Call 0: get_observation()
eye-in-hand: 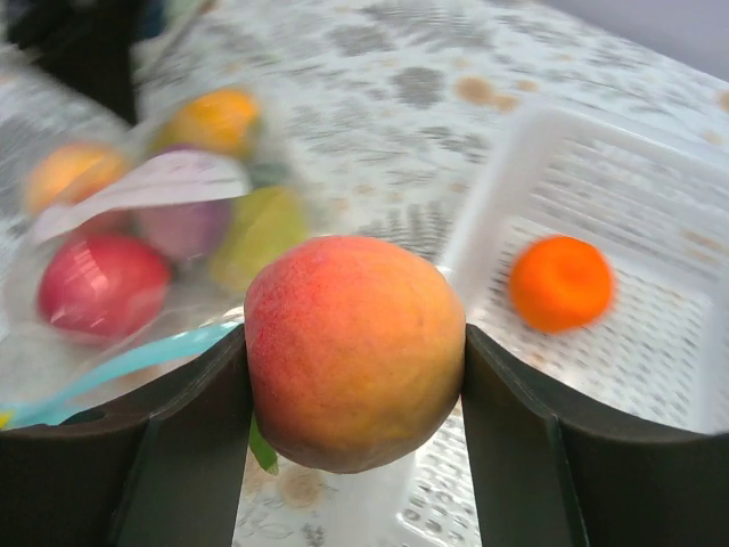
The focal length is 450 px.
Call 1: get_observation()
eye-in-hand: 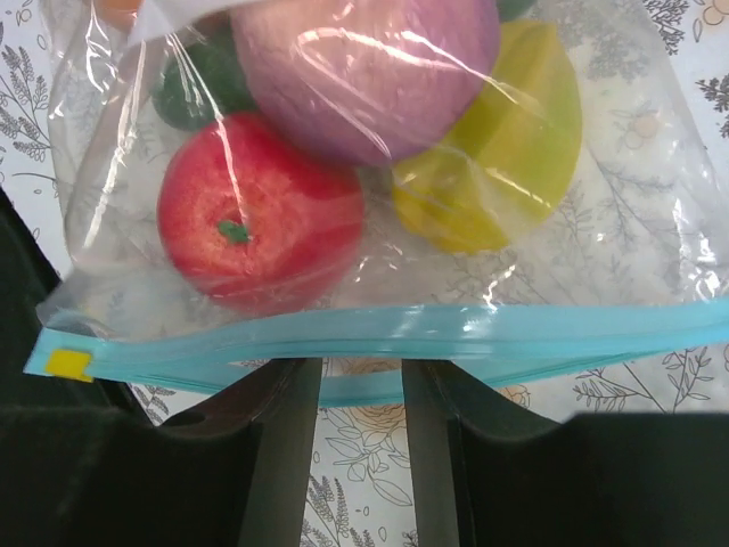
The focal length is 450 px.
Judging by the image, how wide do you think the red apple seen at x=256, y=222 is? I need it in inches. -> 2.9 inches.
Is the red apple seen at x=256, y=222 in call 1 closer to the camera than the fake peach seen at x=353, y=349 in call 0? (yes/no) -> No.
